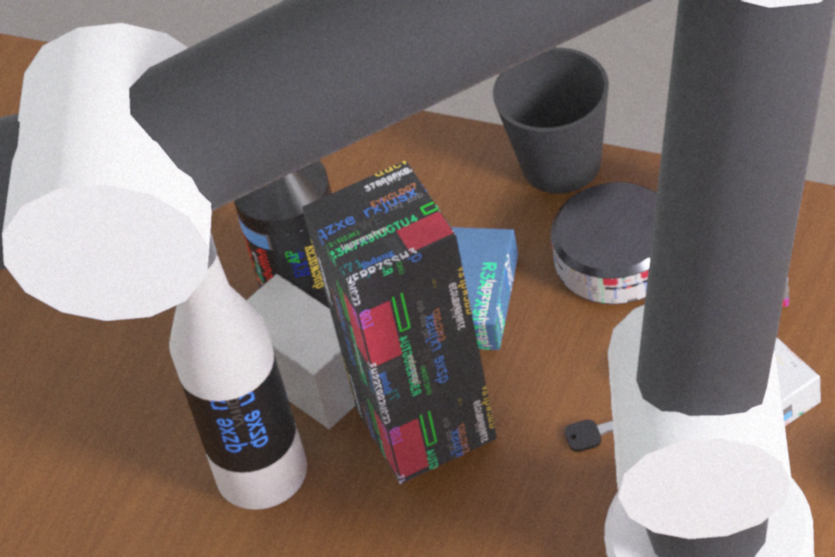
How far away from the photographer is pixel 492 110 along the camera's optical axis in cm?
274.0

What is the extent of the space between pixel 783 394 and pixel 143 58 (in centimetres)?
55.9

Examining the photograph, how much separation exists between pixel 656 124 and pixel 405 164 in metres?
1.249

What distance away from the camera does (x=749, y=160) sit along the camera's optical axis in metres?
1.182

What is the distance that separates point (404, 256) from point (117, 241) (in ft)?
1.094

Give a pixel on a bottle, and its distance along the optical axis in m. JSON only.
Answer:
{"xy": [237, 393], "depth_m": 1.488}

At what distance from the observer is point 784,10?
1106mm

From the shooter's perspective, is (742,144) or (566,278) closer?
(742,144)

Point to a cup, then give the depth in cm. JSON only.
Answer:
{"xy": [552, 103], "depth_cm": 172.7}

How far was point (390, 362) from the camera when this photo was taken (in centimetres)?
148.6

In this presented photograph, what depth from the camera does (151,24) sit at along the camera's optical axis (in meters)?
2.911

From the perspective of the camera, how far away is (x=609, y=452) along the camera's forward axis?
5.139 feet

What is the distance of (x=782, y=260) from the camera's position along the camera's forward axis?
49.51 inches

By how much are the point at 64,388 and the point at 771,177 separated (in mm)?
636

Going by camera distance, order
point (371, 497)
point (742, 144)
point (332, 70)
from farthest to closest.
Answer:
point (371, 497) > point (742, 144) > point (332, 70)

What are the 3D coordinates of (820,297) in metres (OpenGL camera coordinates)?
(0.265, -0.012, -1.622)

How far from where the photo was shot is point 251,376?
148.4 centimetres

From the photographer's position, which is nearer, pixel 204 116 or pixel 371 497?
pixel 204 116

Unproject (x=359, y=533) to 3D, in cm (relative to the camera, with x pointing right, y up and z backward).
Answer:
(-3.6, -16.1, -155.3)
